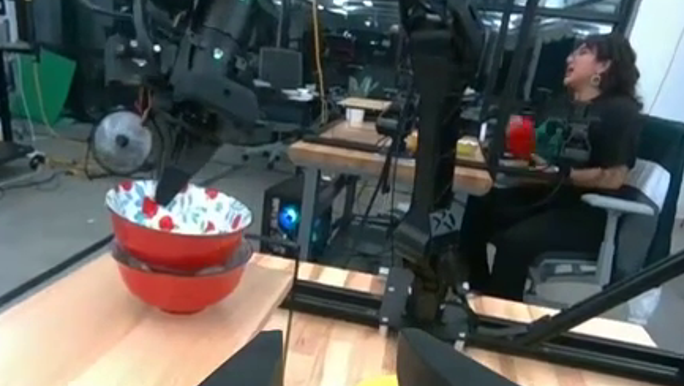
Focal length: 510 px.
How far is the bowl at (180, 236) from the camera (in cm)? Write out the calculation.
Actual span: about 10.2 cm
Edges: (113, 220), (240, 234)
Span in pixels = sqrt((240 - 113)^2 + (234 - 220)^2) = 128 px
Depth = focal length * actual span / span in pixels = 510 * 10.2 / 128 = 40.6 cm
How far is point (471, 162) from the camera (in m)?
2.07
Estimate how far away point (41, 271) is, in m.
2.74
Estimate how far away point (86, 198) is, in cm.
388.7
